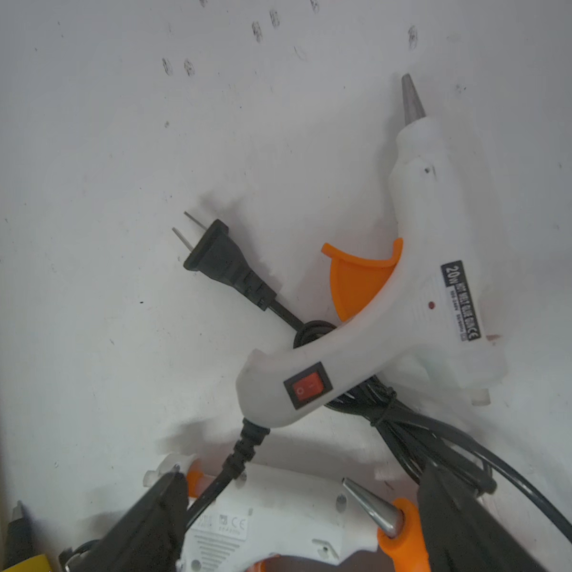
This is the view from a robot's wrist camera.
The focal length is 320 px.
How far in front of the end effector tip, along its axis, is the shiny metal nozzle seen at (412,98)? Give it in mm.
104 millimeters.

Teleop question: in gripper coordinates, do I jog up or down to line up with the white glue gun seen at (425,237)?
Up.

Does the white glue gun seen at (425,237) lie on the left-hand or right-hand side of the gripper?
Right.

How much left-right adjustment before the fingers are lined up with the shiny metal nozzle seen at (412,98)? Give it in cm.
Right by 5.9 centimeters.

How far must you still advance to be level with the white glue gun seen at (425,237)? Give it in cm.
6.3 centimeters.

